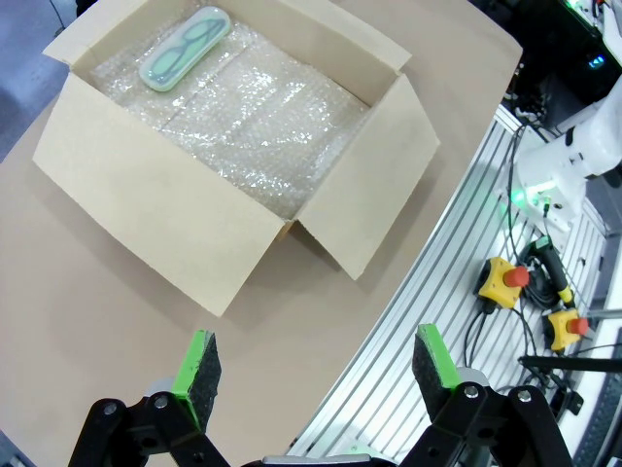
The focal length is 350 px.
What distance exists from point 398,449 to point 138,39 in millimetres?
810

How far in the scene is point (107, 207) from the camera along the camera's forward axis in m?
0.364

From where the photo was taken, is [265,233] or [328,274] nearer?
[265,233]

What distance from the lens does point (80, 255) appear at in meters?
0.395

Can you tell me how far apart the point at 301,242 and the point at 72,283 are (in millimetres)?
313

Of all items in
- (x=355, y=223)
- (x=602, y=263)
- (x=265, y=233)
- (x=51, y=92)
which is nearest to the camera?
(x=265, y=233)

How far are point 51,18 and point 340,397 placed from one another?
2.148 meters

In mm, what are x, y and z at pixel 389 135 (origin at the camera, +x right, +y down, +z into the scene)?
(95, -124, 406)

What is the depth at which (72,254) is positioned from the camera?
39.3cm

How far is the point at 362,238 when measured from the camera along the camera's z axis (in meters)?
0.407

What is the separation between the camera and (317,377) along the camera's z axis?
0.424 metres

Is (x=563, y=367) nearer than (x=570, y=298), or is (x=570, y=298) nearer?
(x=563, y=367)

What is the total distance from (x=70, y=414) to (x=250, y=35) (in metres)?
0.608

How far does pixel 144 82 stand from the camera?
17.12 inches

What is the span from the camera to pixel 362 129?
379mm

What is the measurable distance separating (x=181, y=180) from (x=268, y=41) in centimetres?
28.6

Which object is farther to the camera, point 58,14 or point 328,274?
point 58,14

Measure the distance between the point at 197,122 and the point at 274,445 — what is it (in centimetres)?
43.6

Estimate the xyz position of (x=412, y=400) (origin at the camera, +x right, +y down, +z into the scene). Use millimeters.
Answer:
(188, 297, 583)

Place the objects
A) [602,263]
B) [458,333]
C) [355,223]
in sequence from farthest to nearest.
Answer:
[602,263], [458,333], [355,223]

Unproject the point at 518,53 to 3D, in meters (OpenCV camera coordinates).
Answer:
(0.473, -0.420, 0.625)

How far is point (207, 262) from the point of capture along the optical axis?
363 millimetres

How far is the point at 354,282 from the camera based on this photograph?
0.457 meters
